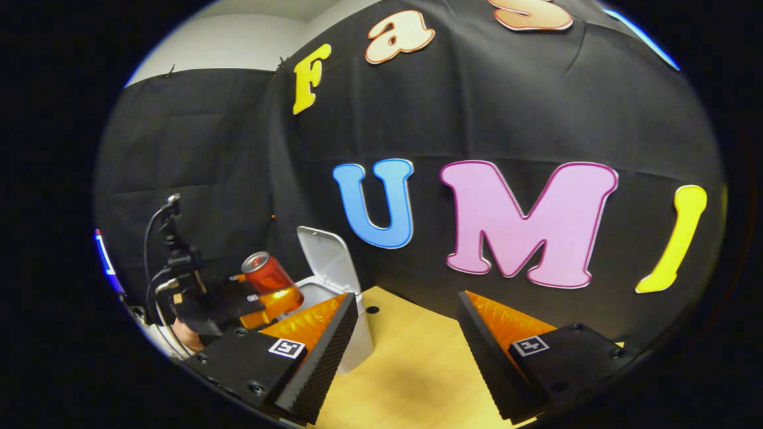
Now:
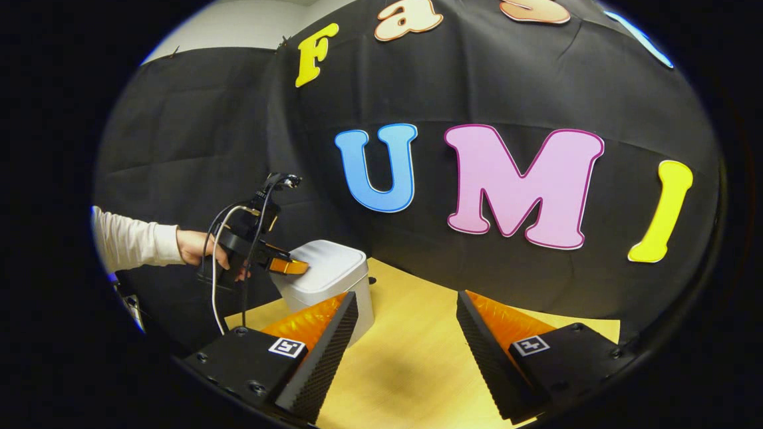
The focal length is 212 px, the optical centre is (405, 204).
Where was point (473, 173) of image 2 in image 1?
[472, 215]
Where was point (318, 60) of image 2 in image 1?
[313, 86]
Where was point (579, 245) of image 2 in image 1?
[584, 283]
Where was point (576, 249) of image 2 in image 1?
[581, 287]
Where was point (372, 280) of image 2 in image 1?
[374, 309]
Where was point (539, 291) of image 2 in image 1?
hidden
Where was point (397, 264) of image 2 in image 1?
[400, 293]
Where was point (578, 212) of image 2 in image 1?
[585, 252]
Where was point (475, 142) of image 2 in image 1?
[474, 180]
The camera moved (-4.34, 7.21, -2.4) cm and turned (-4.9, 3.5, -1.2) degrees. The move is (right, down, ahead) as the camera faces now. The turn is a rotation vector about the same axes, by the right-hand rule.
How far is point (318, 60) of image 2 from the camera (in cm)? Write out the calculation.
In image 1: (313, 86)
Lens distortion: too large to triangulate
Depth by eye ≈ 65.4 cm
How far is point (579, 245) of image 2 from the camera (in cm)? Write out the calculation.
In image 1: (584, 283)
Lens distortion: too large to triangulate
Depth by eye ≈ 38.1 cm
